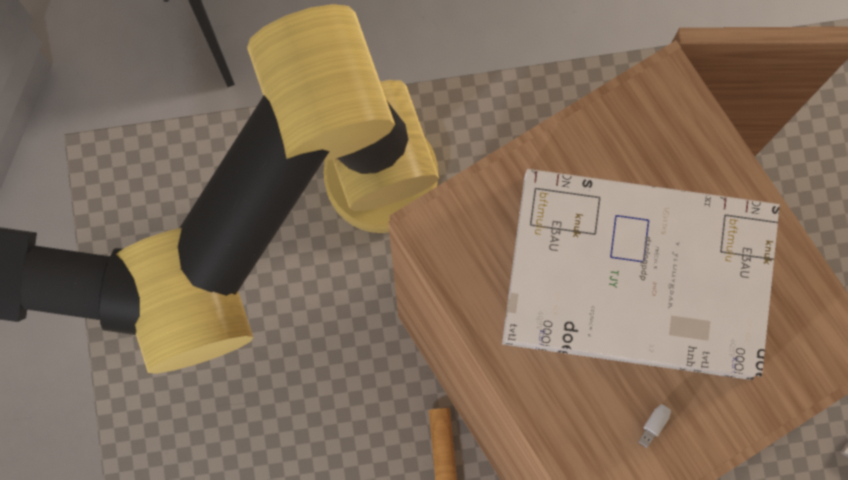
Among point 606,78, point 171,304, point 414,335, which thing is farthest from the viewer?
point 606,78

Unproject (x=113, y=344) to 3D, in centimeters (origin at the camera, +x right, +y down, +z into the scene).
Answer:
(-36.9, 12.4, 178.2)

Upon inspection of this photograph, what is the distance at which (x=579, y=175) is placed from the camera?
1.208 metres

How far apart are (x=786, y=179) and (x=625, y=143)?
668 millimetres

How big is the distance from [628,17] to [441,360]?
1.298 meters

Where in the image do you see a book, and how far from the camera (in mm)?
(642, 274), 1162 mm

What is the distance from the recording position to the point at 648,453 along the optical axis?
3.834ft

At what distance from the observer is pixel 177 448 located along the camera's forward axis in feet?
5.775

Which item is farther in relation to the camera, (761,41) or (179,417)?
(179,417)

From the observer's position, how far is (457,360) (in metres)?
1.348

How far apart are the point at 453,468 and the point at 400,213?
0.609 m

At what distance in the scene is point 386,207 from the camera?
177.7 cm

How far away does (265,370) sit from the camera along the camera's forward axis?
5.829 feet

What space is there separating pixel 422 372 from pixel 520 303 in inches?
24.93

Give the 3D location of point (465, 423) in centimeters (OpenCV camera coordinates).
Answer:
(4.9, 21.5, 176.1)

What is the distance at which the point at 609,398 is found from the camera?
1.176 meters

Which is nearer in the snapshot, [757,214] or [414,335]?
[757,214]

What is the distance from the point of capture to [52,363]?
255.9 centimetres
